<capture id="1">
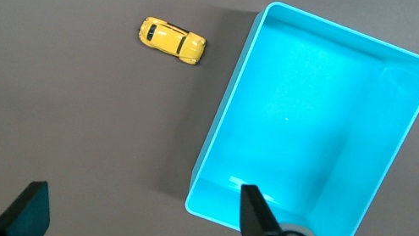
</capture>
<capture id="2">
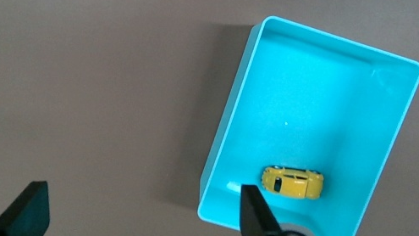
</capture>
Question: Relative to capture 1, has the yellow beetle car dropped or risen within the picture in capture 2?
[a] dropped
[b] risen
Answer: a

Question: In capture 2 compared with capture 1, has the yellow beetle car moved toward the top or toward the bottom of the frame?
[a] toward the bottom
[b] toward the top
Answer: a

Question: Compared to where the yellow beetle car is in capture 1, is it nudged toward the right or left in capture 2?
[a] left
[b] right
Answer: b

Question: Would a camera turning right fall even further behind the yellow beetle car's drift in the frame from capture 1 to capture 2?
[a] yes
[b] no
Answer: b

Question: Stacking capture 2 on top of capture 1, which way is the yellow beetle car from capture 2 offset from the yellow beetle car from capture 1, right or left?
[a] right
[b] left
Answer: a

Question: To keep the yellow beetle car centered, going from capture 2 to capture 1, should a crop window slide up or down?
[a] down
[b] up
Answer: b

